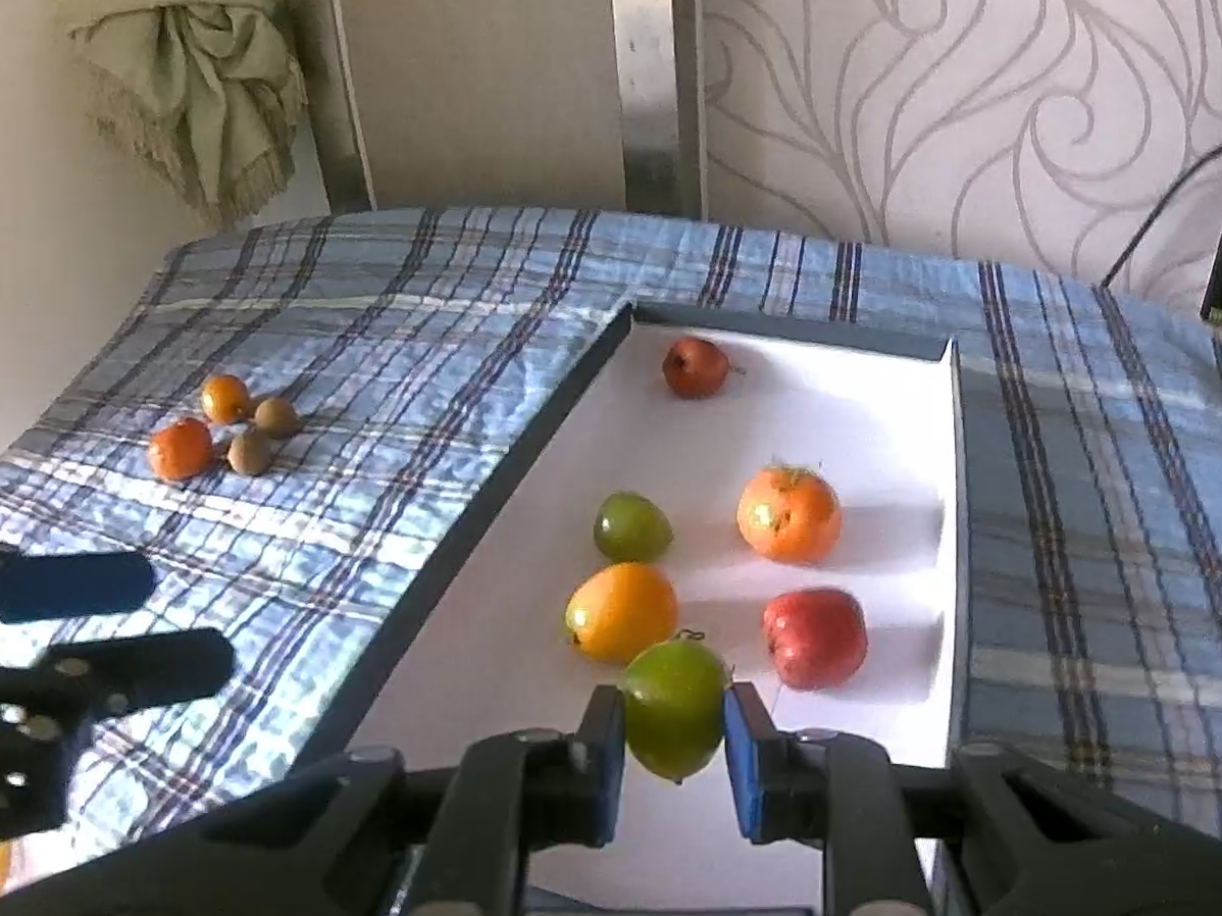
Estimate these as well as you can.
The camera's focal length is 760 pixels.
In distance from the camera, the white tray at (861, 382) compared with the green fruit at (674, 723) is farther.
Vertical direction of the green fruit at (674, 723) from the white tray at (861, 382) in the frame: down
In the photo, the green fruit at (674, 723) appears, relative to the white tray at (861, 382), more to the left.
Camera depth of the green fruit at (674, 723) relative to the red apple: closer.
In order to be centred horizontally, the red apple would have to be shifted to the left.
